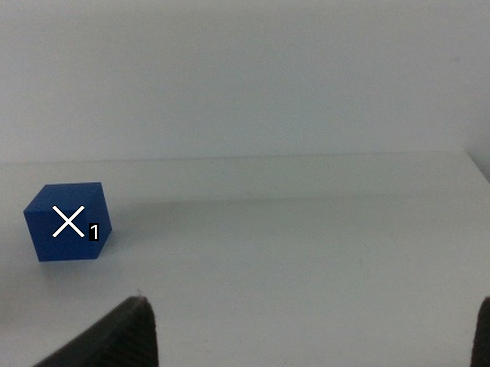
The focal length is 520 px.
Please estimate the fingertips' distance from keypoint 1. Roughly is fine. 37 centimeters
